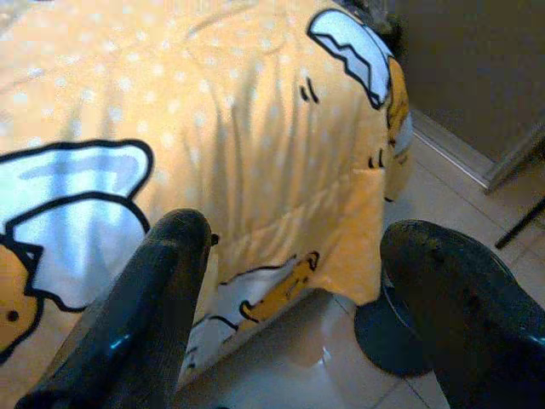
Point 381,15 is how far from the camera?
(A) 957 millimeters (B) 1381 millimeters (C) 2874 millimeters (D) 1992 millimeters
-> A
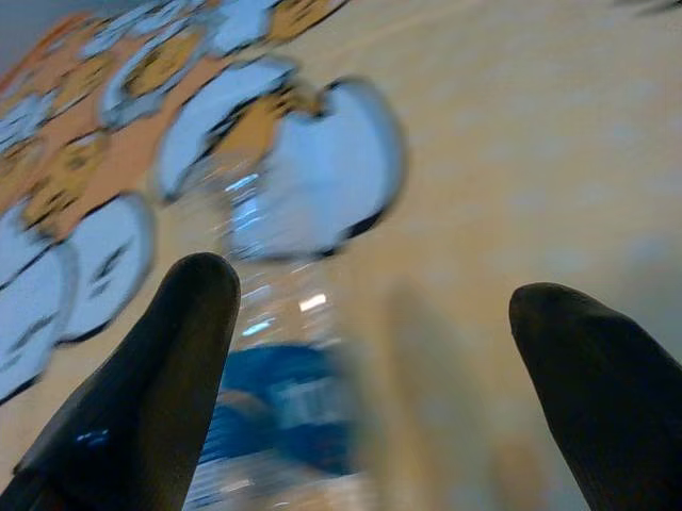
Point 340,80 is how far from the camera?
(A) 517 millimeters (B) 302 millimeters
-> B
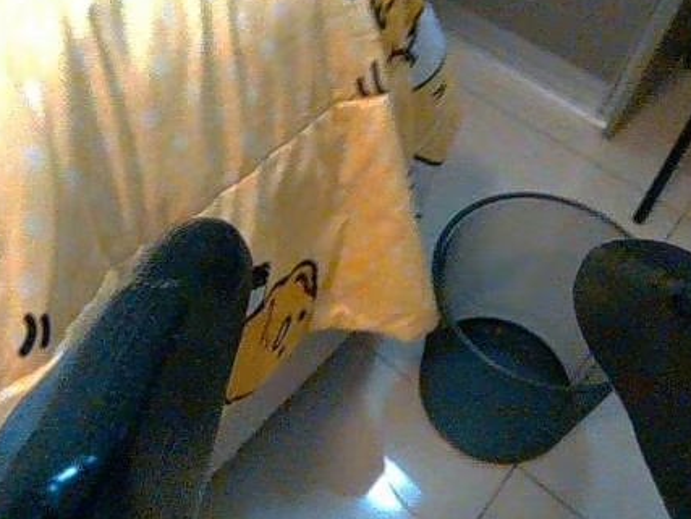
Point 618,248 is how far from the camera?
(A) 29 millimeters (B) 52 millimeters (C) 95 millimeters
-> C
